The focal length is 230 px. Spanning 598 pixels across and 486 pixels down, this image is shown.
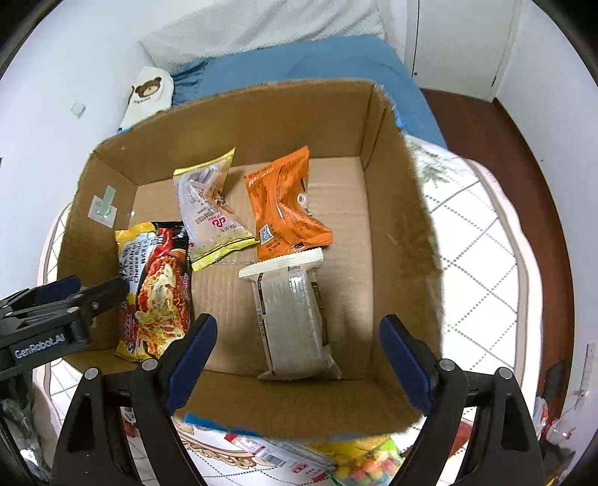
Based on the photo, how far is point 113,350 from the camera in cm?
20.0

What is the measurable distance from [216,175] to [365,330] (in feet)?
0.65

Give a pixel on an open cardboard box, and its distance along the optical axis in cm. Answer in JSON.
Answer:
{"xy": [404, 232], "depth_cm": 14.5}

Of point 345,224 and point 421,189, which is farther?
point 345,224

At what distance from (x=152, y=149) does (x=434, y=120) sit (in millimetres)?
864

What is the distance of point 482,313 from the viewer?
6.84 inches

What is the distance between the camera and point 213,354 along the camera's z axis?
0.687ft

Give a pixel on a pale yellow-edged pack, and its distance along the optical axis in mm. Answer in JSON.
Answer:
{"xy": [209, 213], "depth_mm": 192}

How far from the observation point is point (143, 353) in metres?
0.18

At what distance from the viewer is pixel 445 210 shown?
209mm

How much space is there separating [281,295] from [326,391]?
89 mm

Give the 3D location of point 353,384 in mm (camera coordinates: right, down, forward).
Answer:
(50, 115, 174)

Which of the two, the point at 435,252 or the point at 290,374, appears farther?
the point at 290,374

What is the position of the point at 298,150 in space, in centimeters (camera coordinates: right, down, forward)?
(0.2, -10.3, 21.4)

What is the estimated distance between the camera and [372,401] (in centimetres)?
13.3

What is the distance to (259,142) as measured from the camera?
0.698ft

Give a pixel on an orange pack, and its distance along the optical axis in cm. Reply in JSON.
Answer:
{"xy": [284, 213], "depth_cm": 19.3}

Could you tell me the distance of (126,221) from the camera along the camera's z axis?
0.26 metres

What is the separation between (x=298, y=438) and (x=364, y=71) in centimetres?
112.6

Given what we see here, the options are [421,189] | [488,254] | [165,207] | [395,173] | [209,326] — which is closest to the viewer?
[209,326]

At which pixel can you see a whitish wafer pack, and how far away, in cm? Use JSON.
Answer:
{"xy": [292, 318], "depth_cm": 17.7}
